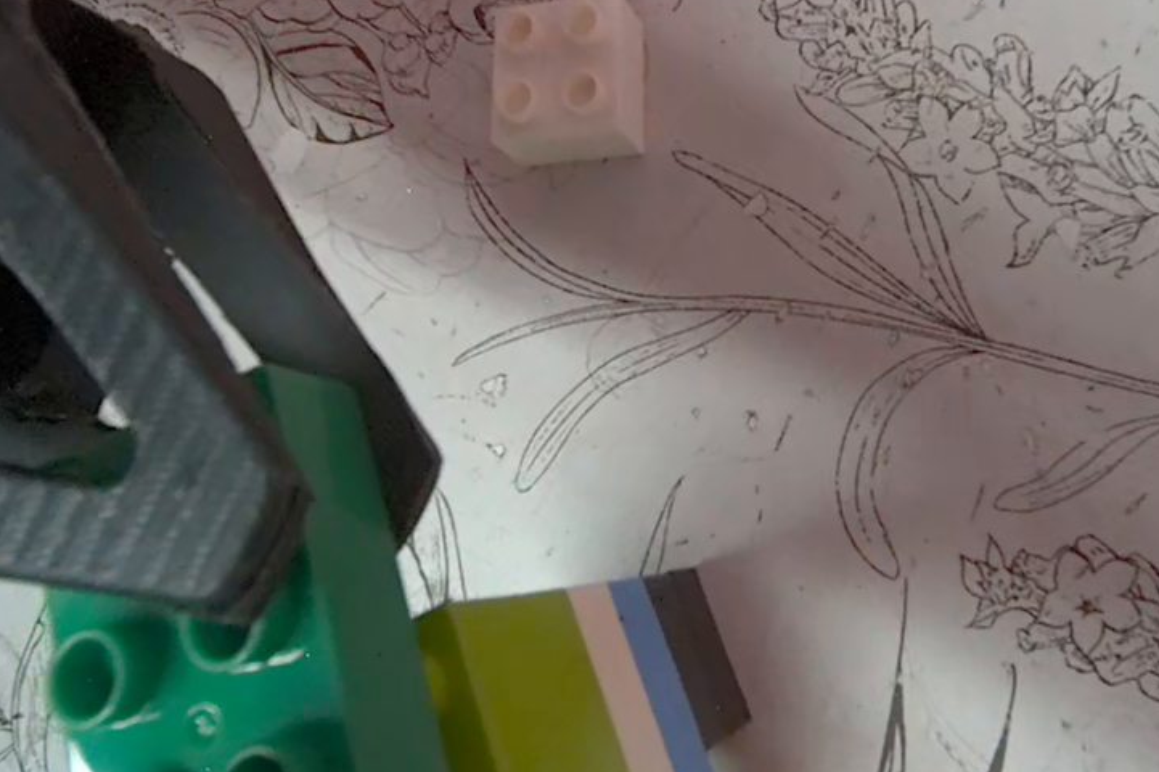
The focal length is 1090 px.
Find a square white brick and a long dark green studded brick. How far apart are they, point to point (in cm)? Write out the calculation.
Square white brick: pixel (560, 45), depth ≈ 25.6 cm
Long dark green studded brick: pixel (259, 735), depth ≈ 10.7 cm
Gap across the image ≈ 9.1 cm
Depth gap = 25.6 - 10.7 = 14.9 cm
Distance = √(gap across the image² + depth gap²) = √(9.1² + 14.9²) = 17.5 cm
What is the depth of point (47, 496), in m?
0.101
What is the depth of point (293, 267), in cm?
14.3
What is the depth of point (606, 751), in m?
0.159
